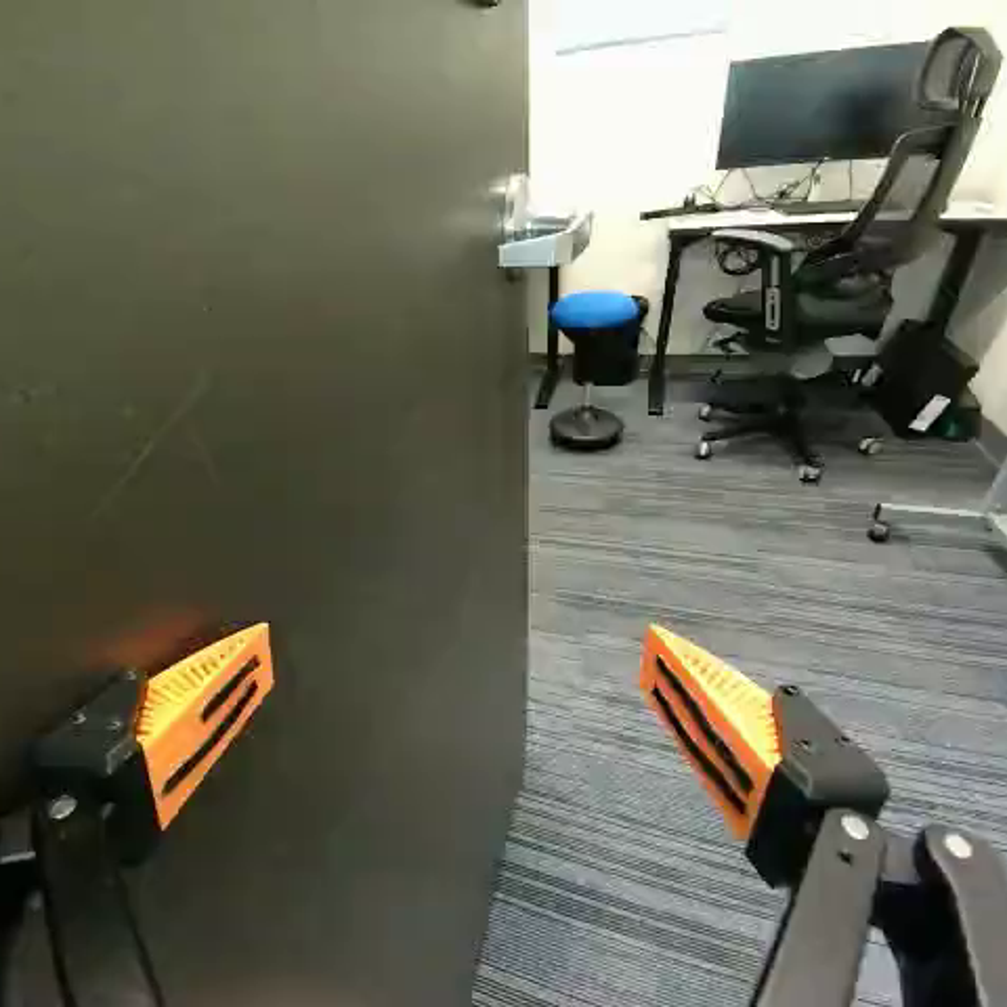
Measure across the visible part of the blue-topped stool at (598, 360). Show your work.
Physical size ≈ 61.1 cm
Edges: (598, 292), (598, 450)
Size in pixels = 450 − 292 = 158 px
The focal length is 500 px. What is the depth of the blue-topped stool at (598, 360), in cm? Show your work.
Distance from the camera = focal length × physical size ÷ size in pixels = 500 × 61.1 ÷ 158 = 193.4 cm
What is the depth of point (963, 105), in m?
1.243
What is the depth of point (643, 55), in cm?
213.6
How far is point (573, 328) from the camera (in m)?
1.891
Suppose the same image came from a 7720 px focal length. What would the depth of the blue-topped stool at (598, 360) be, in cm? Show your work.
Distance from the camera = focal length × physical size ÷ size in pixels = 7720 × 61.1 ÷ 158 = 2985.4 cm
